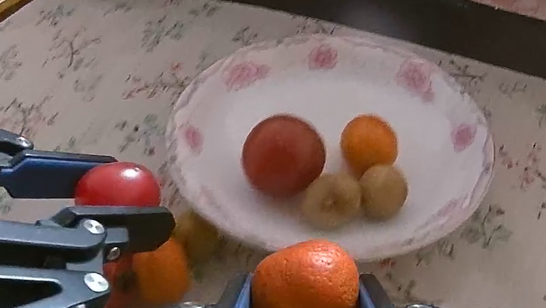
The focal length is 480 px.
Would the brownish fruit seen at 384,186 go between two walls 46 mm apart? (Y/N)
Y
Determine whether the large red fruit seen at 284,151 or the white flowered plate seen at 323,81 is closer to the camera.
The large red fruit
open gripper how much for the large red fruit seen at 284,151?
42 mm
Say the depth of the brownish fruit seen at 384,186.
239 mm
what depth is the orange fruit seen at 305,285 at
126 mm
